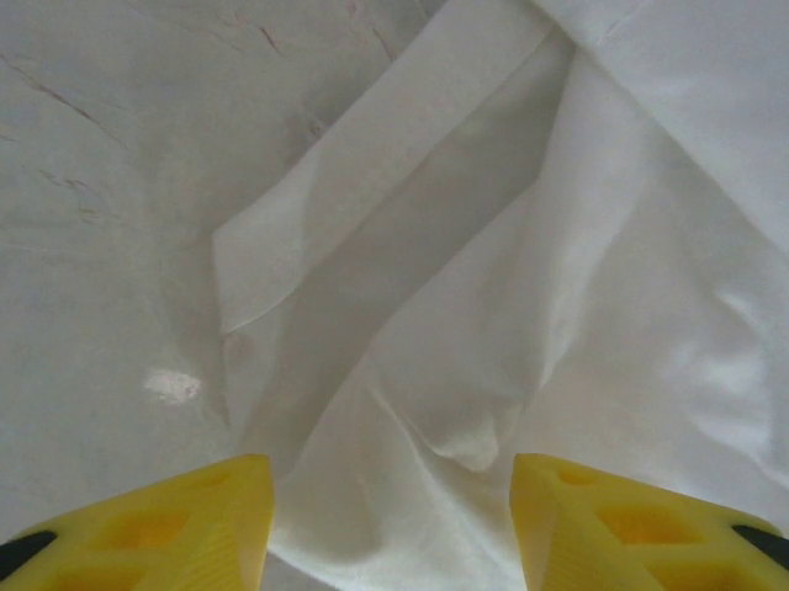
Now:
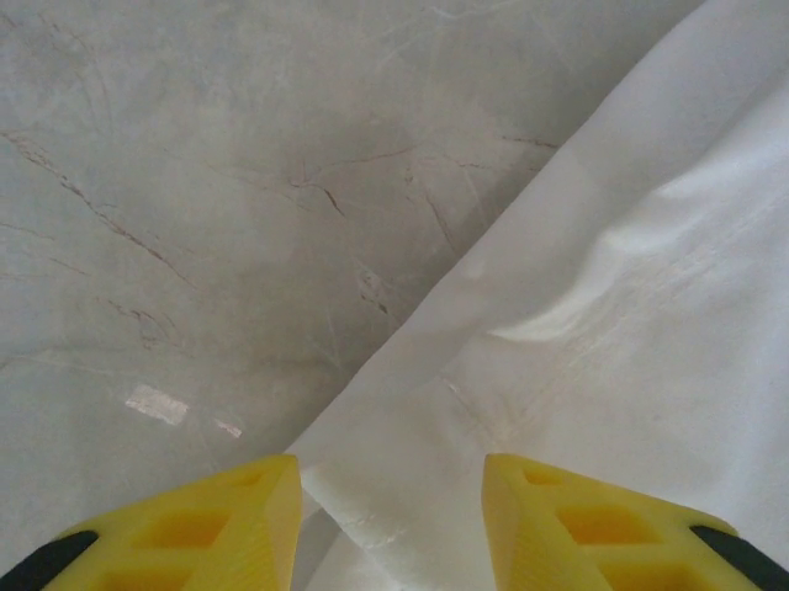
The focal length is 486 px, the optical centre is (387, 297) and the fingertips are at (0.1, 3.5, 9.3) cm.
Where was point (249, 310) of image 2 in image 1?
[190, 172]
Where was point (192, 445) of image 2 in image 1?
[148, 326]
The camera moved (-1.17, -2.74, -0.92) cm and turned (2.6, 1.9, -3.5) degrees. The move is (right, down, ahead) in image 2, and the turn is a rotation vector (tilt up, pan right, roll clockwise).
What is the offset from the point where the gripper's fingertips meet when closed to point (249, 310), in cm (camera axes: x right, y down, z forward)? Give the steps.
Same point in image 1: (190, 172)
Lens distortion: small
Without the rotation = (190, 172) rotated by (-2.6, -1.9, 3.5) degrees = (181, 181)
Shift in y = 181 - 310 = -129 px
Pixels from centre = 181 - 297 = -116 px
Depth = (focal length * move down - pixels from centre * move ahead) / shift = (486 * (-2.74) - (-116) * (-0.92)) / (-129) = (-1331.64 - 106.72) / (-129) = -1438.36 / (-129) = 11.2 cm
Right of the camera = (x - centre x) * depth / focal length = (249 - 387) * 11.2 / 486 = -3.2 cm
Down from the camera = (y - centre y) * depth / focal length = (310 - 297) * 11.2 / 486 = 0.3 cm
From the fingertips = (right, down, depth) - fingertips = (-3.2, 0.3, 11.2) - (0.1, 3.5, 9.3) = (-3.3, -3.2, 1.9) cm
Between the fingers? no
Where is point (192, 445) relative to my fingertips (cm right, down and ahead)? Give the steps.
Same point in image 1: (148, 326)
Lens distortion: small
Without the rotation = (148, 326) rotated by (-2.6, -1.9, 3.5) degrees = (125, 333)
Shift in y = 333 - 445 = -112 px
Pixels from centre = 333 - 297 = 36 px
Depth = (focal length * move down - pixels from centre * move ahead) / shift = (486 * (-2.74) - 36 * (-0.92)) / (-112) = (-1331.64 - (-33.12)) / (-112) = -1298.52 / (-112) = 11.6 cm
Right of the camera = (x - centre x) * depth / focal length = (192 - 387) * 11.6 / 486 = -4.7 cm
Down from the camera = (y - centre y) * depth / focal length = (445 - 297) * 11.6 / 486 = 3.5 cm
From the fingertips = (right, down, depth) - fingertips = (-4.7, 3.5, 11.6) - (0.1, 3.5, 9.3) = (-4.8, 0.0, 2.3) cm
Between the fingers? no
